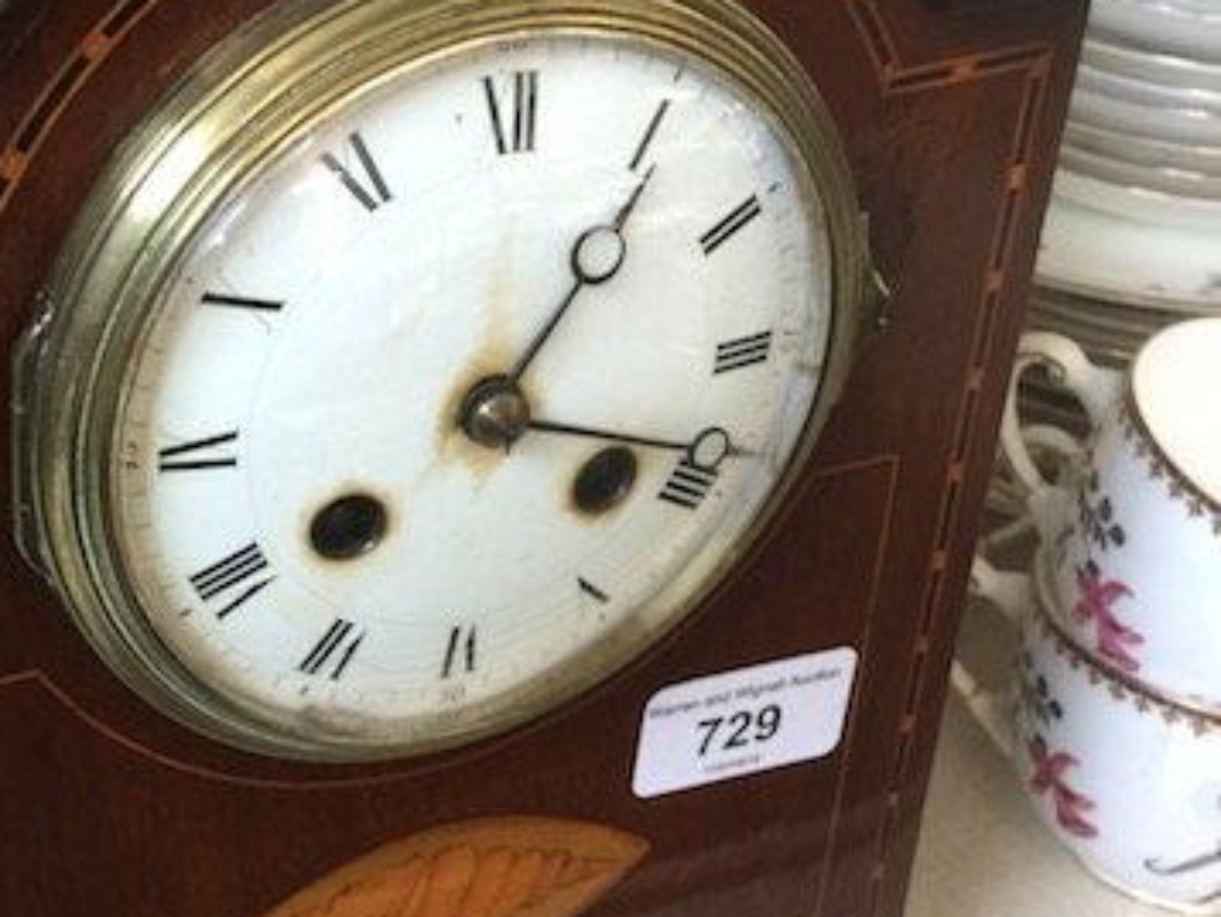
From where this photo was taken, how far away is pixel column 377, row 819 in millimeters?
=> The distance from the camera to pixel column 377, row 819 is 536 mm.
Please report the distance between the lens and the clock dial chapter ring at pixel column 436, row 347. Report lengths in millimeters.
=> In camera coordinates, the clock dial chapter ring at pixel column 436, row 347 has a depth of 476 mm.
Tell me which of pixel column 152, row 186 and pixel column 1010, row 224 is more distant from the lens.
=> Between pixel column 1010, row 224 and pixel column 152, row 186, the one that lies farther from the camera is pixel column 1010, row 224.
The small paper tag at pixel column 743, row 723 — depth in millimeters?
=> The small paper tag at pixel column 743, row 723 appears at a camera distance of 562 mm.
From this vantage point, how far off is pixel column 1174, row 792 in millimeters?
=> The camera sees pixel column 1174, row 792 at a depth of 644 mm.
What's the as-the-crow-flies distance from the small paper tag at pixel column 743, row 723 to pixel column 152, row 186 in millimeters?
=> The distance of the small paper tag at pixel column 743, row 723 from pixel column 152, row 186 is about 164 mm.
